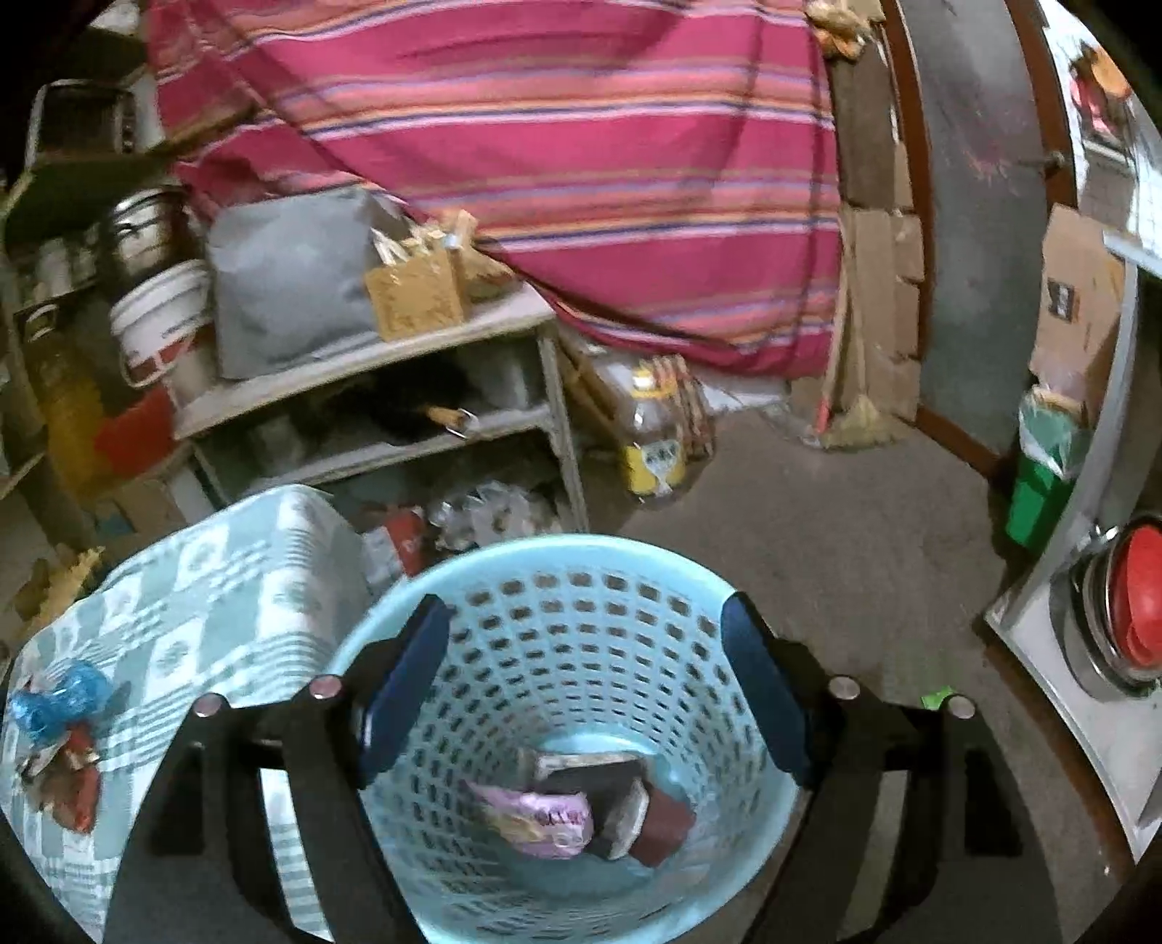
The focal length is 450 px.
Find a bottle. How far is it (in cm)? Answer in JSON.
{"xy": [651, 450], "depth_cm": 101.9}
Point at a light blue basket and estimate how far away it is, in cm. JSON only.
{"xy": [582, 643], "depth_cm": 32.4}
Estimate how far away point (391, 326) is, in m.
0.67
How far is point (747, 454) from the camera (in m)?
1.25
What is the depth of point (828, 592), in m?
0.80
